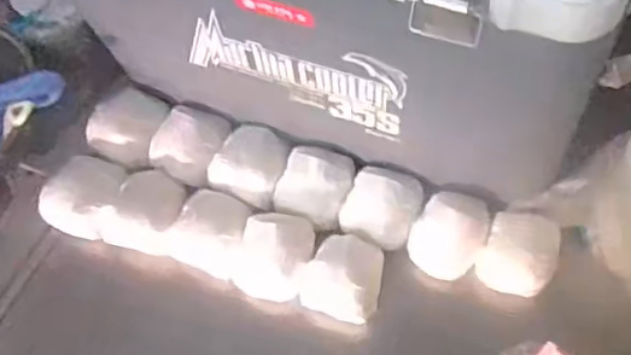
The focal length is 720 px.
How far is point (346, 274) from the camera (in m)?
0.661
